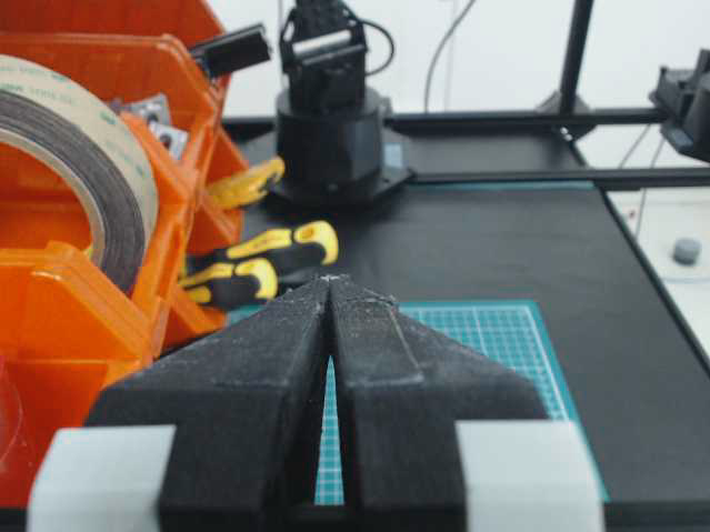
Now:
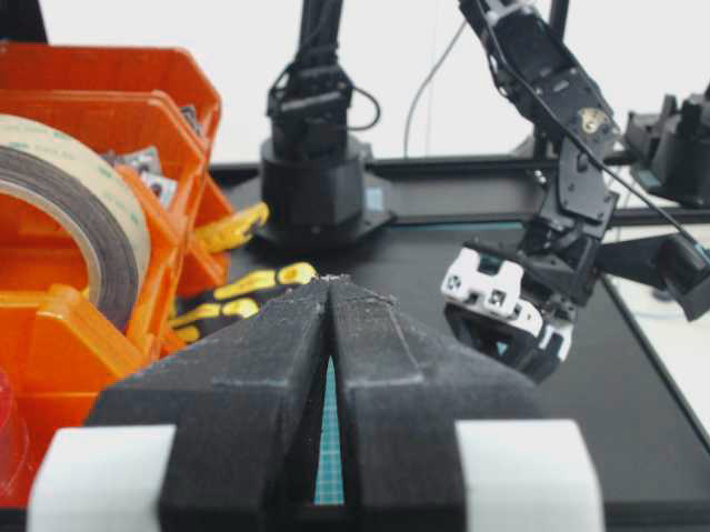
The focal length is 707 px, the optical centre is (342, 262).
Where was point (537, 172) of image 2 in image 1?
[563, 129]
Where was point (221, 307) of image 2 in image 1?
[234, 267]
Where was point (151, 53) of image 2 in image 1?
out of view
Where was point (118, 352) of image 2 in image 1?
[122, 316]
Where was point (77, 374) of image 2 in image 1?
[78, 339]
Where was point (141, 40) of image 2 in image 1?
out of view
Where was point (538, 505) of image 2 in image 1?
on the gripper
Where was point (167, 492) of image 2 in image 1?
on the gripper
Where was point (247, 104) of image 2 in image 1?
hidden
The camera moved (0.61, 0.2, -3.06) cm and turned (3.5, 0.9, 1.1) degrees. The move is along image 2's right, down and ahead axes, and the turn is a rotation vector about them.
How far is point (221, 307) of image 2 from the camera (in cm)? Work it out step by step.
Match in image 1: (234, 267)
Lens distortion: small
Without the rotation = (234, 267) rotated by (-3.5, -0.9, -1.1) degrees = (223, 313)
Parallax in y = 313 - 307 = 6 px, too small to triangulate
Depth ~ 54.3 cm
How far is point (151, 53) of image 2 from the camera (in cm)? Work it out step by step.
Match in image 1: out of view, so can't triangulate
Depth ~ 65.8 cm
